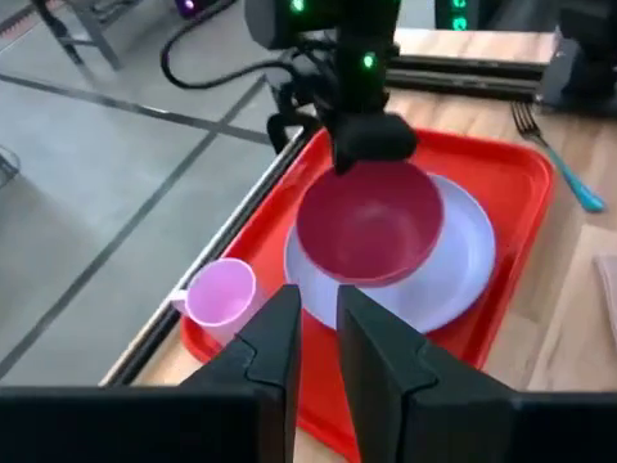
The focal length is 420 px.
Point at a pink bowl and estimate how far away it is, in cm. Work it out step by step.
Position in the image: (369, 214)
Opposite edges: (297, 224), (441, 224)
Size in pixels = 441 - 297 = 144 px
Actual size ~ 14.7 cm
Distance from the camera = focal length * actual size / size in pixels = 420 * 14.7 / 144 = 42.9 cm
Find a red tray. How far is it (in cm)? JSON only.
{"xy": [501, 171], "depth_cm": 57.2}
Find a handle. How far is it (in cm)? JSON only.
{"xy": [593, 203], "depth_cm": 49.9}
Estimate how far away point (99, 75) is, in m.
3.364
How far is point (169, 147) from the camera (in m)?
2.458
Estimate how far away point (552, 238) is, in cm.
49.4
